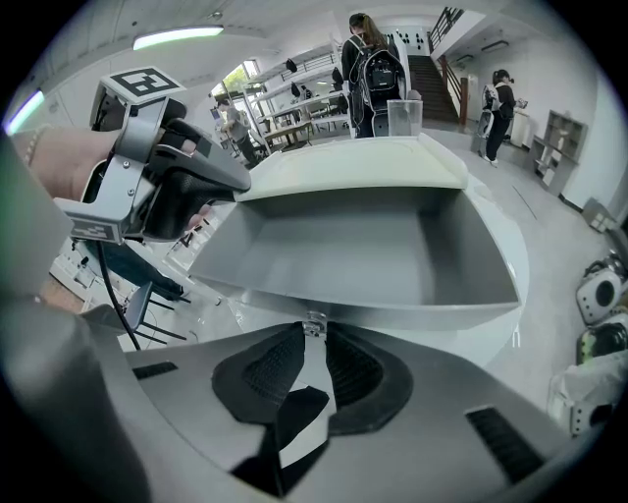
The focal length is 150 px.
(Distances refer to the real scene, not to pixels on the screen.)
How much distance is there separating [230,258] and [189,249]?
8.078 ft

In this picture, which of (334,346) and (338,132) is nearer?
(334,346)

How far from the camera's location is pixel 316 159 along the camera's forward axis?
17.3 centimetres

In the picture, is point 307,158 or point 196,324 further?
point 196,324

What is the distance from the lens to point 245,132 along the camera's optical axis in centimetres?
213.9

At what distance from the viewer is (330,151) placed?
181mm

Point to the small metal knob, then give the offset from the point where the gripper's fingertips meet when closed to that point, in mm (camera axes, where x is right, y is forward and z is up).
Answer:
(315,323), offset (6, -4, -2)

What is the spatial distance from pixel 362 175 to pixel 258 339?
0.476 feet

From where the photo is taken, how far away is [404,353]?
0.189ft

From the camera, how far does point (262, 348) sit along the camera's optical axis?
0.215 feet

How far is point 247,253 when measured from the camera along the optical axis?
181mm

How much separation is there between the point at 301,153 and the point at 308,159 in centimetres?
4.3

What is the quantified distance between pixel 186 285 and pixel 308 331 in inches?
44.47

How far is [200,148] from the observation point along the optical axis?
0.09m

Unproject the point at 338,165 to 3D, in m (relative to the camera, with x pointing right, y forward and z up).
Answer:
(0.023, 0.145, 0.090)

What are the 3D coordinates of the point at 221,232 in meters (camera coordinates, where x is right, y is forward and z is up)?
(-0.106, 0.148, 0.019)

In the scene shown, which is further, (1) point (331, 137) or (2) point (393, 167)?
(1) point (331, 137)

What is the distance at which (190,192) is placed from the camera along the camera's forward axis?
12.6 centimetres
